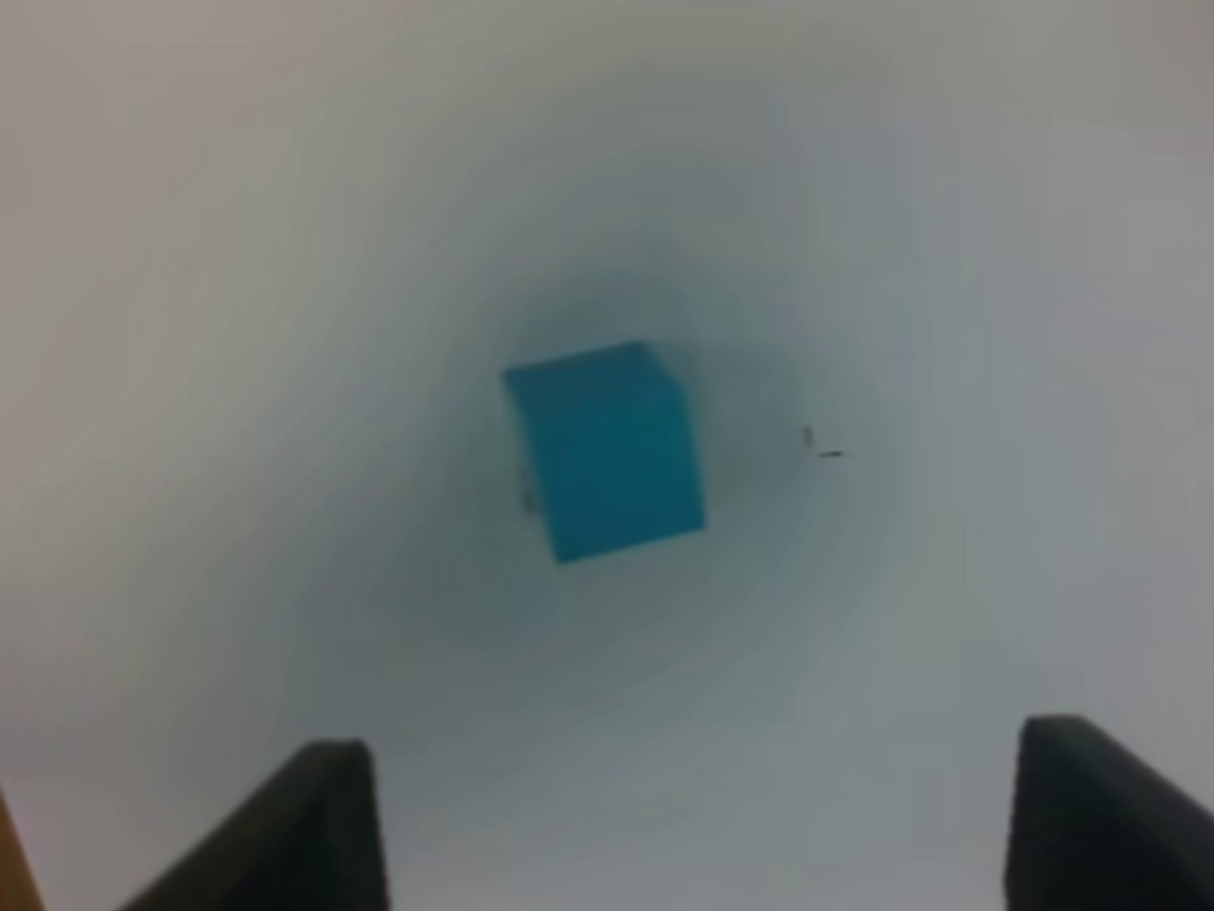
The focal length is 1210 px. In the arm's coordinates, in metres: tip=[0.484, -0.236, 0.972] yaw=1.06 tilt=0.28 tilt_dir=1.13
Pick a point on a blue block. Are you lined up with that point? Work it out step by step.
Blue block: pixel (604, 478)
Spot straight below the gripper: (391, 296)
Gap right in the image ≈ 0.044 m
Gap up in the image ≈ -0.038 m
Image right, in the arm's axes = (cos(yaw), sin(yaw)) = (cos(1.06), sin(1.06)) = (0.489, 0.872)
Image up, in the arm's axes = (-sin(yaw), cos(yaw)) = (-0.872, 0.489)
Move = gap right · image right + gap up · image up = 0.044 · (0.489, 0.872) + (-0.038) · (-0.872, 0.489) = (0.055, 0.020) m
New position = tip + move = (0.484, -0.236) + (0.055, 0.020) = (0.539, -0.216) m
Distance to move = √(0.055² + 0.020²) = 0.059 m
Lined up (within 0.02 m)? 0.059 ≥ 0.02, so no
